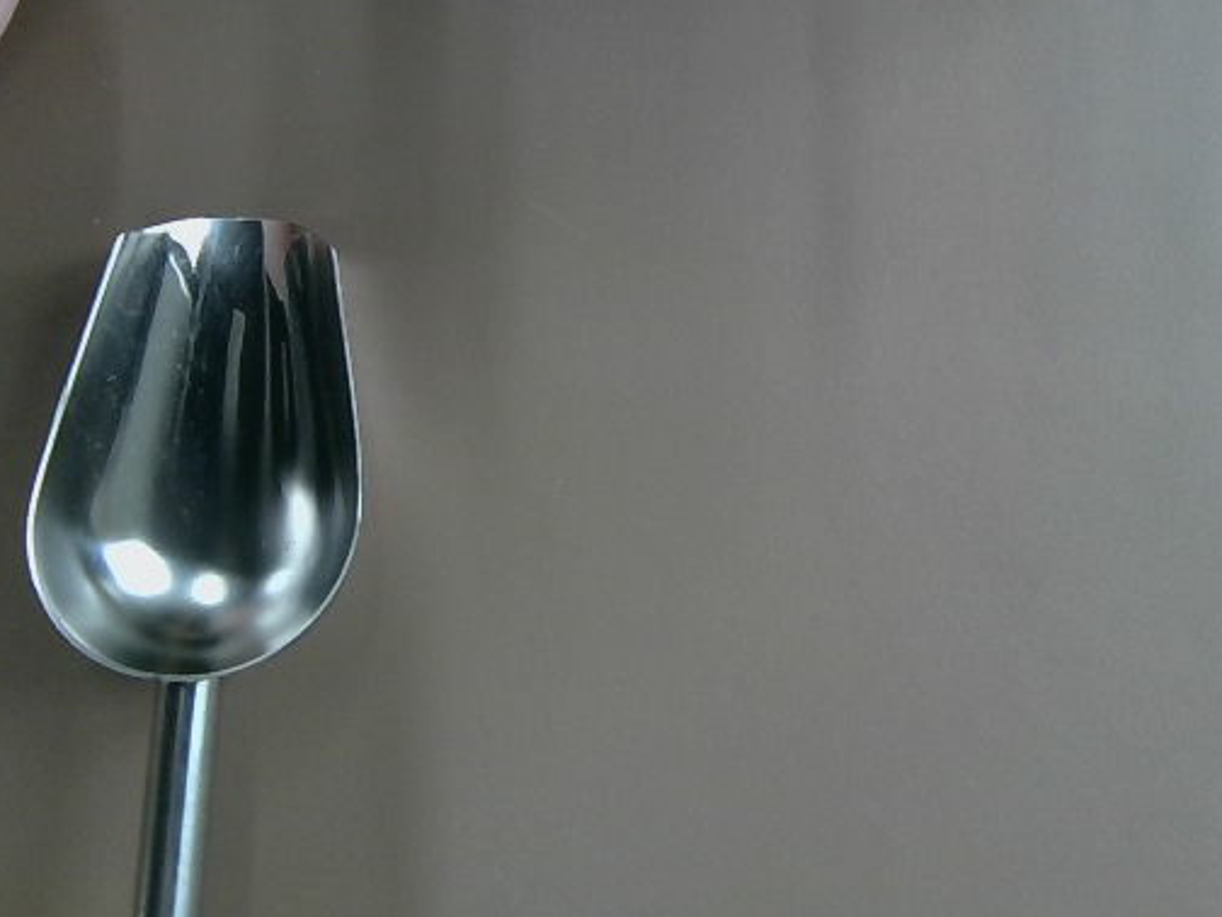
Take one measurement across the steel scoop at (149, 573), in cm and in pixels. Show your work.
Real size ≈ 9.0 cm
Edge pixels: (24, 536), (311, 623)
Size in the image = √((311 - 24)² + (623 - 536)²) = 300 px
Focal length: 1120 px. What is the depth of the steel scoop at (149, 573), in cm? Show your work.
Depth = focal length × real size / size in the image = 1120 × 9.0 / 300 = 33.6 cm
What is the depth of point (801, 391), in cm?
38.9
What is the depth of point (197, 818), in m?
0.335
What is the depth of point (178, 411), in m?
0.355
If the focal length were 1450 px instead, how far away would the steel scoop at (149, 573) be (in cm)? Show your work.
Depth = focal length × real size / size in the image = 1450 × 9.0 / 300 = 43.5 cm
